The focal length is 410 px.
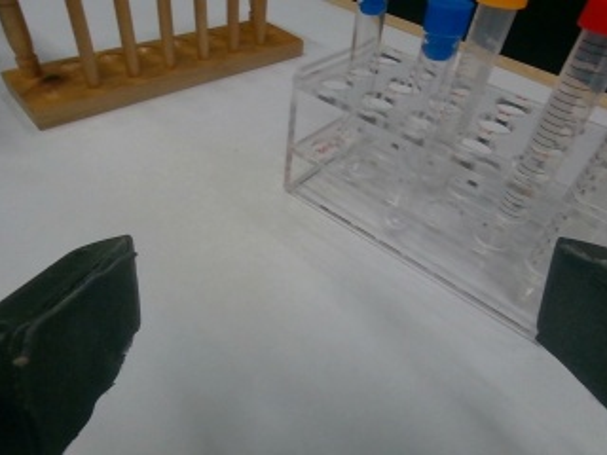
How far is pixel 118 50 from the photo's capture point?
0.333m

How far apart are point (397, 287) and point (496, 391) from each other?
6.0 cm

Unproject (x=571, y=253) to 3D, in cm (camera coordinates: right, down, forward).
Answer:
(5.0, 0.5, 7.8)

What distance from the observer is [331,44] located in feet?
1.390

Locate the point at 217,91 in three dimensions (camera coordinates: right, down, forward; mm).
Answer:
(-69, -109, 329)

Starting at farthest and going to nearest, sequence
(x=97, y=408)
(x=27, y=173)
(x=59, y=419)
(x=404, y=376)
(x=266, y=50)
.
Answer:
(x=266, y=50)
(x=27, y=173)
(x=404, y=376)
(x=97, y=408)
(x=59, y=419)

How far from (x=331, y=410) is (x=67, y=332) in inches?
4.65

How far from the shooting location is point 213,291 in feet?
0.623

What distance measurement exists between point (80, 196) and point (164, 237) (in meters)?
0.060

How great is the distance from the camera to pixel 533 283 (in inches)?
7.06

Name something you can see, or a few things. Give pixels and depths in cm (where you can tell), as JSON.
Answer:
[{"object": "blue-capped tubes", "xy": [439, 36], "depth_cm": 15.5}, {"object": "clear rack", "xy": [423, 171]}, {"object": "red-capped tubes", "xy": [602, 57], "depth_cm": 14.5}]

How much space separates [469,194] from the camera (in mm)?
173

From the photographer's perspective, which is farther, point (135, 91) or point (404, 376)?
point (135, 91)

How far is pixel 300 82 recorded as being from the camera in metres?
0.199

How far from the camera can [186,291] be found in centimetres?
18.8

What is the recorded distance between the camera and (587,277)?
0.247ft

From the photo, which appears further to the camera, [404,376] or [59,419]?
[404,376]

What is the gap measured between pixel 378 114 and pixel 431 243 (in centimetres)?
6.9
